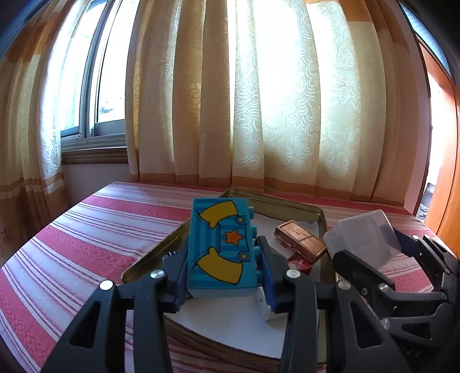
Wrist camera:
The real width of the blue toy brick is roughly 3.7 centimetres.
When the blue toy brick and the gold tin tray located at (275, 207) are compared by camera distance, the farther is the gold tin tray.
